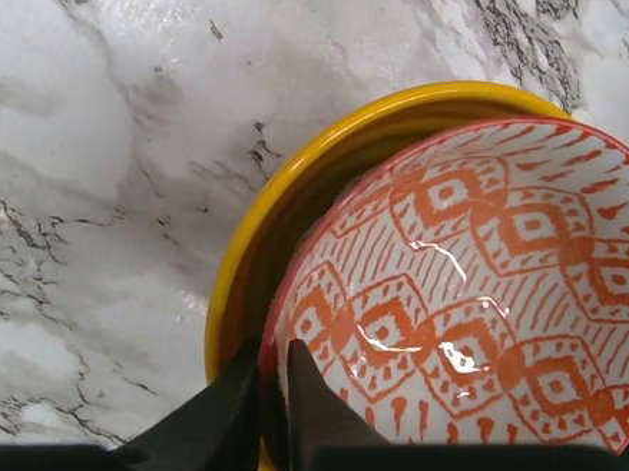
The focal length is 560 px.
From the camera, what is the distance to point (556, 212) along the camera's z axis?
0.16 m

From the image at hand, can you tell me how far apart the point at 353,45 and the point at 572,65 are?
95 mm

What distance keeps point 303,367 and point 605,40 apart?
0.646 feet

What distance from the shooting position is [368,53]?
20.3 centimetres

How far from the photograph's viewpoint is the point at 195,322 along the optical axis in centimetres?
20.8

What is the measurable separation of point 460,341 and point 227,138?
10.2 centimetres

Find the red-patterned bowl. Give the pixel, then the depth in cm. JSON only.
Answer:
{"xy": [483, 274], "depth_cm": 17.0}

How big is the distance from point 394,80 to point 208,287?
10.1 cm

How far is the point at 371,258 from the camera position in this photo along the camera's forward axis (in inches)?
6.32

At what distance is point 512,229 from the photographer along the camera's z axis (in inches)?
6.47

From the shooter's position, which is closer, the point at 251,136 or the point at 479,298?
the point at 479,298

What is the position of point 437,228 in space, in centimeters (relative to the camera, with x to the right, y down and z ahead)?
(3.5, -0.2, 16.4)

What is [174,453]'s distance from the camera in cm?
7.3

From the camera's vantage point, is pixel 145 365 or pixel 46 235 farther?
pixel 145 365

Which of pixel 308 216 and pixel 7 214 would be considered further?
pixel 7 214

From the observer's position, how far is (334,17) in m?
0.20

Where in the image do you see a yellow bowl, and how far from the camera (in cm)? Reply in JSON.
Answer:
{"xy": [268, 216], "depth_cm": 12.4}

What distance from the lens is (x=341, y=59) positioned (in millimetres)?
200

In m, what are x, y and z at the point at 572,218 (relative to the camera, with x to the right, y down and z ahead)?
(0.072, -0.005, 0.158)
